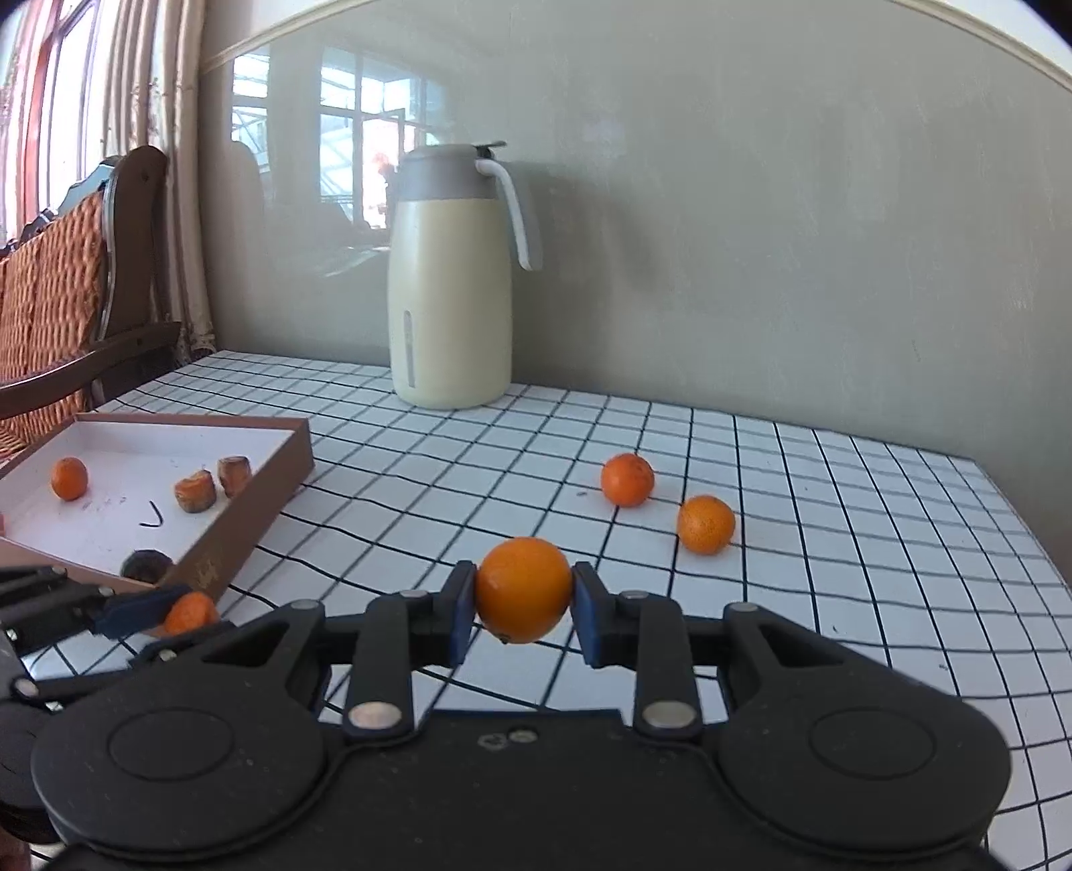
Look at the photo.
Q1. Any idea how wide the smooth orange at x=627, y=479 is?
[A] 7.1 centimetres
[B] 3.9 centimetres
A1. [B]

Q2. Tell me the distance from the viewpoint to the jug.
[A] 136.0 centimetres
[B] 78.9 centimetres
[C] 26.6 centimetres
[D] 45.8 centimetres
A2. [D]

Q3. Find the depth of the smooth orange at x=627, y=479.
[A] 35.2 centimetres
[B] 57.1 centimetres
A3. [A]

